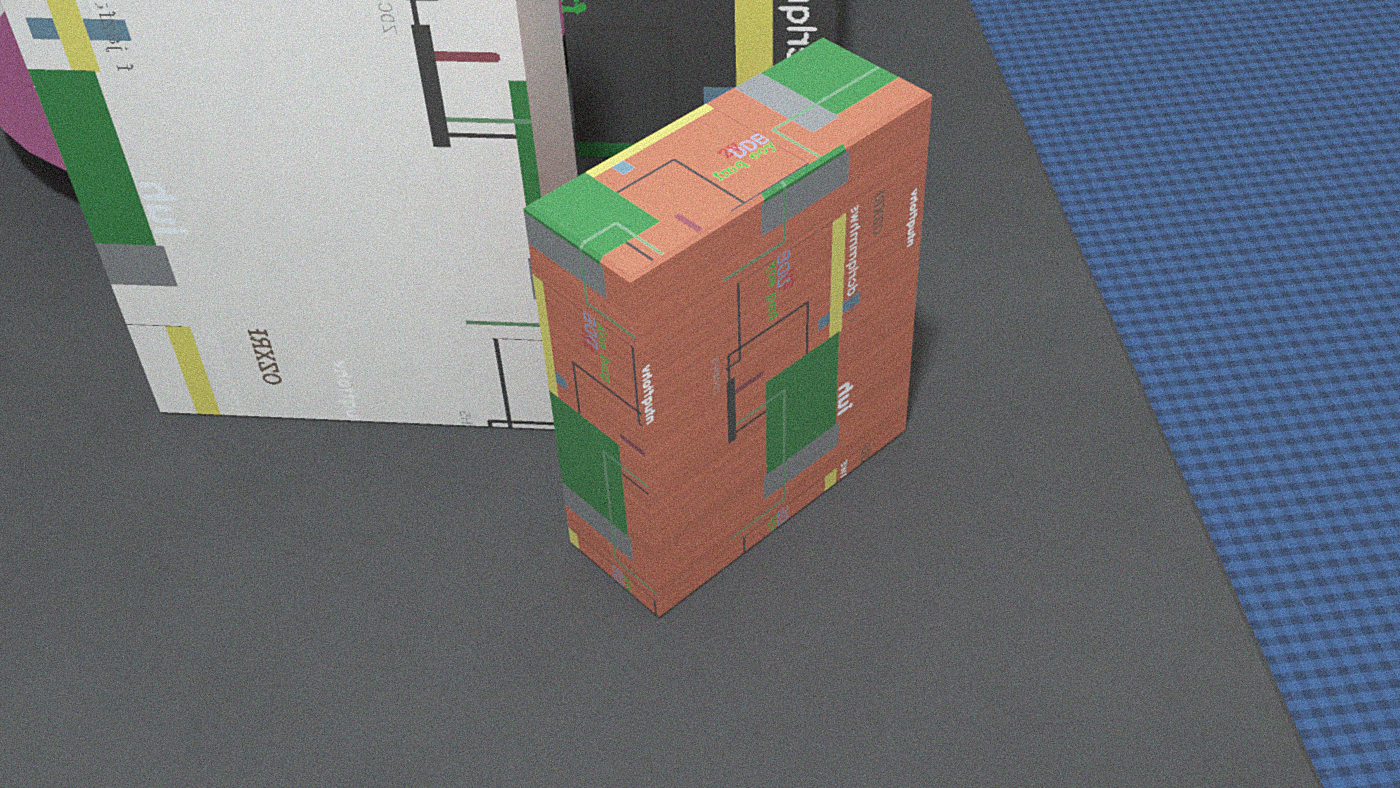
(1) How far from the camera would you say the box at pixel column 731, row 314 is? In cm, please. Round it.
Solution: ~28 centimetres.
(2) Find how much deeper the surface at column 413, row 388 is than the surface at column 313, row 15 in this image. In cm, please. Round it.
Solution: ~7 centimetres.
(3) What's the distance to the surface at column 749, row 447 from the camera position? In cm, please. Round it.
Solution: ~31 centimetres.
